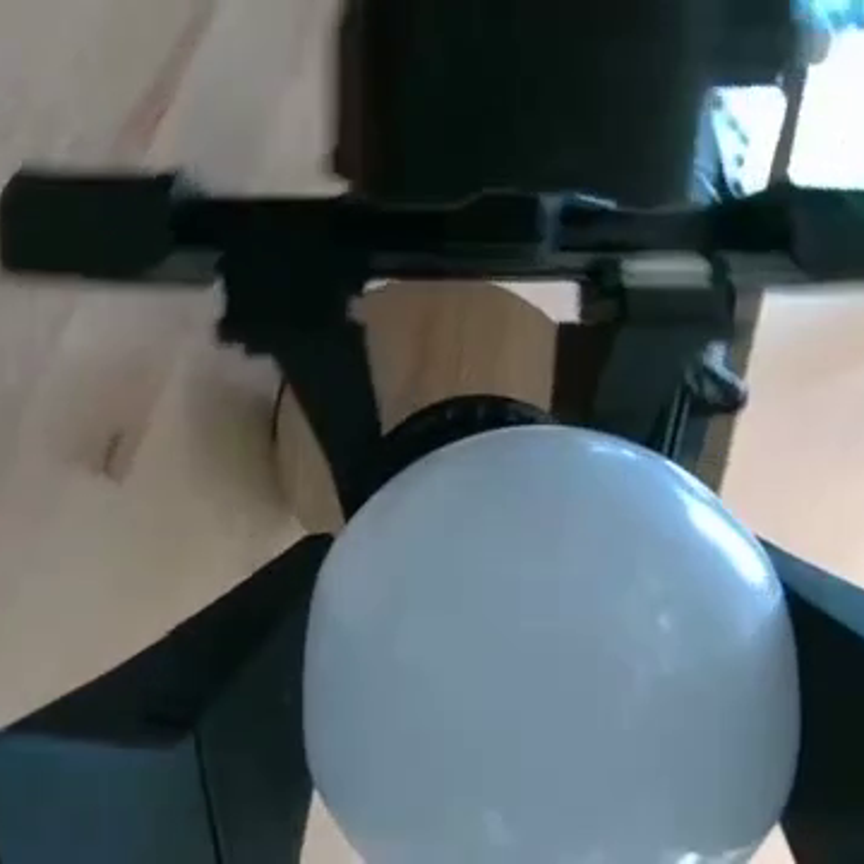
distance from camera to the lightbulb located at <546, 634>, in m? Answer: Maybe 0.08 metres.
